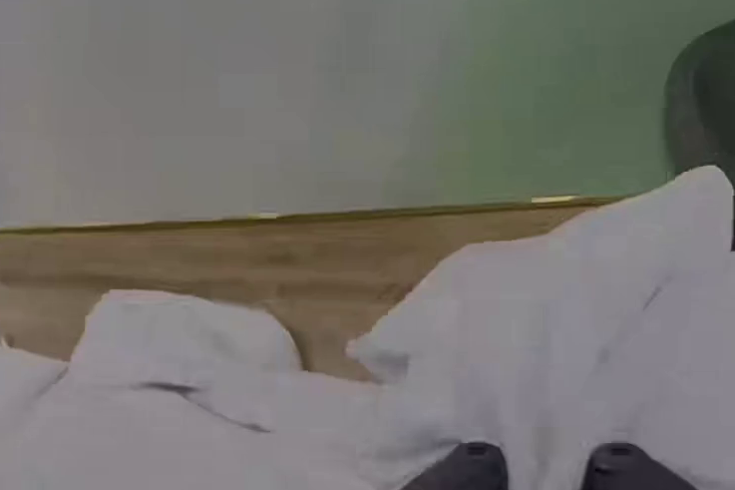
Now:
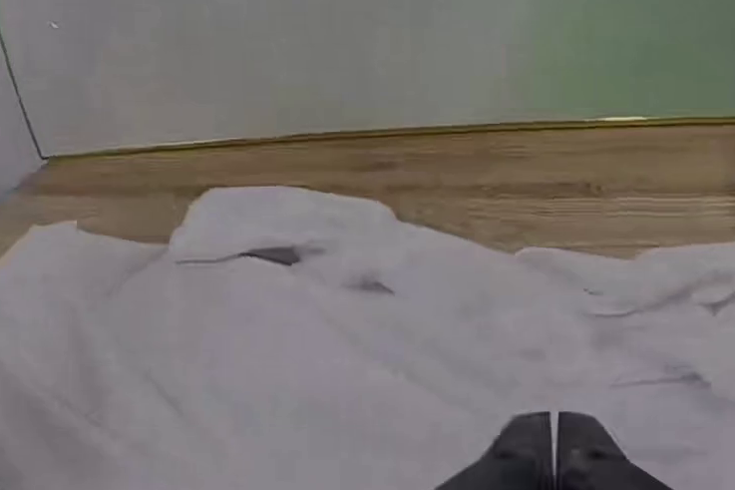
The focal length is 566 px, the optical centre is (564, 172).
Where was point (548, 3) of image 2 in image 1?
[444, 87]
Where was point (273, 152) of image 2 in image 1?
[177, 239]
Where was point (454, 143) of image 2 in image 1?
[355, 231]
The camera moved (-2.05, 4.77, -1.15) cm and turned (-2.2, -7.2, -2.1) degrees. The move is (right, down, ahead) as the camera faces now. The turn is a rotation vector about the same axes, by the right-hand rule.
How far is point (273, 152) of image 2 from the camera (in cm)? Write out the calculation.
In image 1: (177, 239)
Lens distortion: too large to triangulate
Depth ≈ 46.3 cm
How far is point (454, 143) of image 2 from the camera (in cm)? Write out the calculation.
In image 1: (355, 231)
Lens distortion: too large to triangulate
Depth ≈ 44.4 cm
